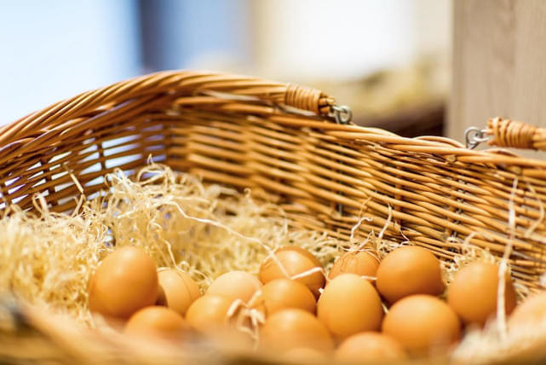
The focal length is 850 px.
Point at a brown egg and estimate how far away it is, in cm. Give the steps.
Location: (422, 324)
Edges: (385, 318), (460, 330)
Size in pixels = sqrt((460 - 385)**2 + (330 - 318)**2) = 76 px
Real size ~ 5.0 cm
Depth = focal length * real size / size in pixels = 850 * 5.0 / 76 = 55.9 cm
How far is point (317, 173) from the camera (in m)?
0.750
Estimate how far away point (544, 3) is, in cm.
76.3
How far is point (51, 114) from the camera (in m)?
0.680
